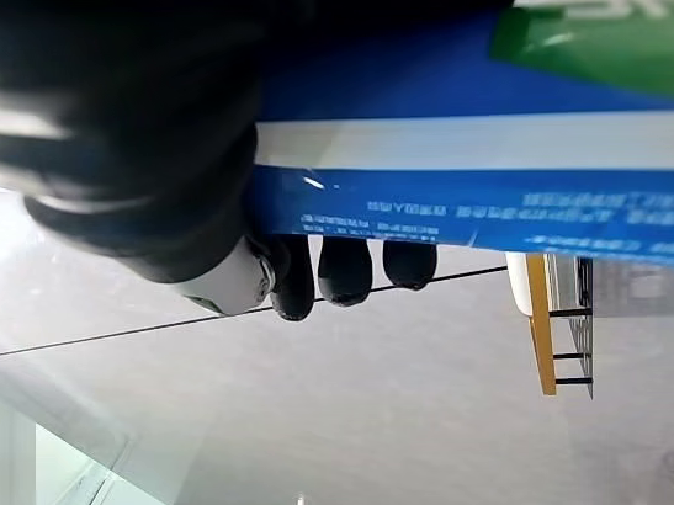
Q: how far apart the surface at (150, 126) and the surface at (429, 187)
Answer in millimeters.
A: About 49 mm
Q: Estimate the distance that separates the surface at (495, 203) and the surface at (531, 160). Answer in millimeters.
A: About 9 mm
Q: The surface at (95, 147) and the surface at (261, 155): which one is nearer to the camera?
A: The surface at (95, 147)
